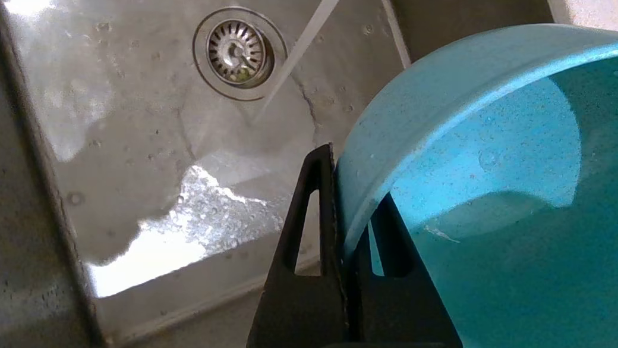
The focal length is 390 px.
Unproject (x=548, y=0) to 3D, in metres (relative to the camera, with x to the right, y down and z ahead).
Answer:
(0.224, -0.162, 0.369)

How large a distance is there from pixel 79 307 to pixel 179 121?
211 millimetres

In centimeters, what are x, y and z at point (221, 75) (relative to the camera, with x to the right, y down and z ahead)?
(-10.3, -11.6, 46.0)

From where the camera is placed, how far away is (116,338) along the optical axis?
36.7 centimetres

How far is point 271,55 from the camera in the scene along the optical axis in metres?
0.489

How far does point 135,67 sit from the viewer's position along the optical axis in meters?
0.421

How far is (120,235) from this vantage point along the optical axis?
1.279ft

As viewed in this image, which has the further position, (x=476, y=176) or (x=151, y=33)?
(x=151, y=33)

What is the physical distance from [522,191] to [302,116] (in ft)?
1.193

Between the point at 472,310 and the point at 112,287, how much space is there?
0.348 meters

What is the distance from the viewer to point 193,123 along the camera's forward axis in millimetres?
439

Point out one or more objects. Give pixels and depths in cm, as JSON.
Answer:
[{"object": "drain strainer", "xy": [237, 53], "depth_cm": 47.2}]

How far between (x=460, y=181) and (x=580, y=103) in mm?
46

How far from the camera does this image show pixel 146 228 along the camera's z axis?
40.1 centimetres

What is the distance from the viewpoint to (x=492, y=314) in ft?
0.478

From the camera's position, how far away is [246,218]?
17.50 inches

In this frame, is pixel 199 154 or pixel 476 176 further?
pixel 199 154
